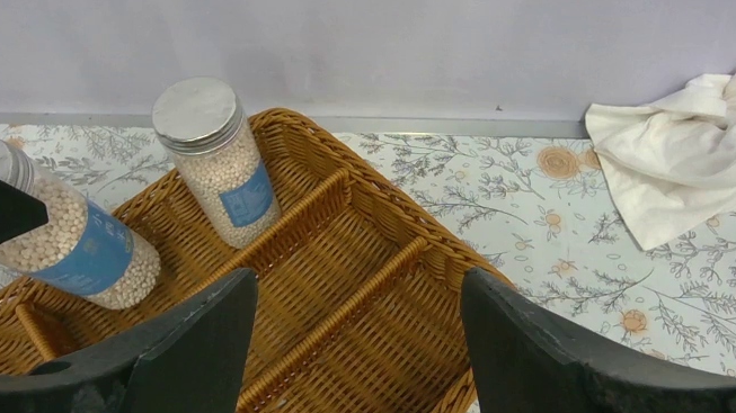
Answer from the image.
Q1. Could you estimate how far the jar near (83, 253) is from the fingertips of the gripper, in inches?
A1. 8.9

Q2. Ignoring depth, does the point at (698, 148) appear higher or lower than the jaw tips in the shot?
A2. higher

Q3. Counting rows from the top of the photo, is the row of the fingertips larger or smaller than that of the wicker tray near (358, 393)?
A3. smaller

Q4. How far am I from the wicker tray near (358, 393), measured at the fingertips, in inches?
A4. 9.7

